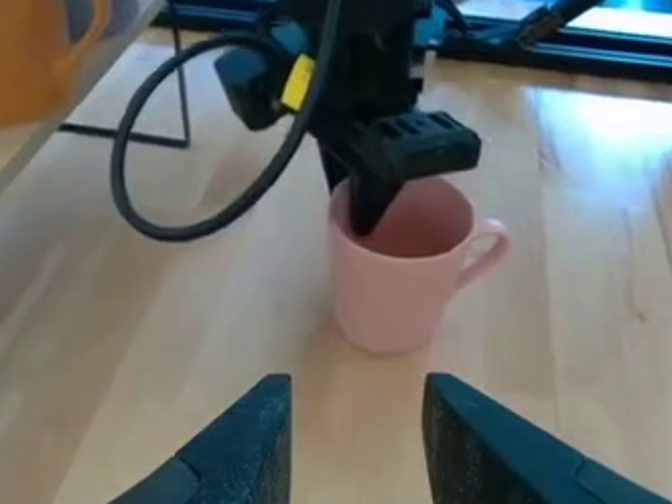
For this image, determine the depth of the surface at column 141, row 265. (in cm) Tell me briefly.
It's about 49.5 cm away.
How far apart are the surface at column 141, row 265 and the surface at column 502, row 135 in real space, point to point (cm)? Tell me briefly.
I get 37.3 cm.
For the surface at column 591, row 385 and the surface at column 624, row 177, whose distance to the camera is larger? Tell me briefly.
The surface at column 624, row 177.
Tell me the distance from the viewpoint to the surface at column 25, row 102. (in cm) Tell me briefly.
Roughly 35.5 cm from the viewpoint.
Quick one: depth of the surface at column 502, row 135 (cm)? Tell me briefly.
About 65.9 cm.
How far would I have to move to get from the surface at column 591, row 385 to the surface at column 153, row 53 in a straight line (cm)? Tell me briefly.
It comes to 56.8 cm.
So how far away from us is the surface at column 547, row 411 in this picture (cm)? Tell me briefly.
42.5 cm, roughly.
